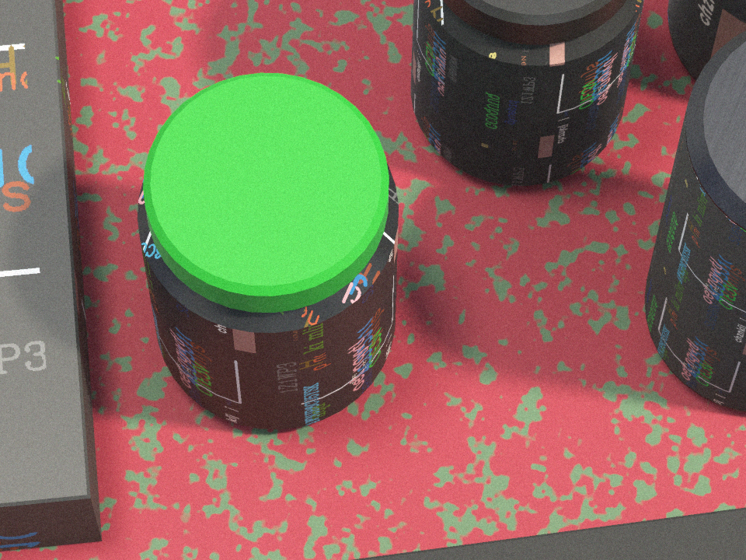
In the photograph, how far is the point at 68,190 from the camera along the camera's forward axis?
0.81 m

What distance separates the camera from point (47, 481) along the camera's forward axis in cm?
77.2

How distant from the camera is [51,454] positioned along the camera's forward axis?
77.5 centimetres

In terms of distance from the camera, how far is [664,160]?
853mm

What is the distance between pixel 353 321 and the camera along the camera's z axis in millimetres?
762

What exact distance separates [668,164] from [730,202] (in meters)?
0.14

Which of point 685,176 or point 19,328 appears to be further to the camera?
point 19,328

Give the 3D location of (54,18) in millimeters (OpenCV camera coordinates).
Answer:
(-91, -74, 827)

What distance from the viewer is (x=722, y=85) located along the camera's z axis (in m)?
0.73

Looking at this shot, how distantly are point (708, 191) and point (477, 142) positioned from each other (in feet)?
0.39

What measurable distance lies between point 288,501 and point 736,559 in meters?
0.13

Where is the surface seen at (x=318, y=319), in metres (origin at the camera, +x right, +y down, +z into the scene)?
(-0.014, 0.010, 0.747)

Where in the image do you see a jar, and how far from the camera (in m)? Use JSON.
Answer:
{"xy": [270, 250], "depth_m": 0.734}

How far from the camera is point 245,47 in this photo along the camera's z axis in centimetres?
86.7

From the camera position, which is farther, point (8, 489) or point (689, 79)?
point (689, 79)

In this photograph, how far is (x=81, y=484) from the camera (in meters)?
0.77

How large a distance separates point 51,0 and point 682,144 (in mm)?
201
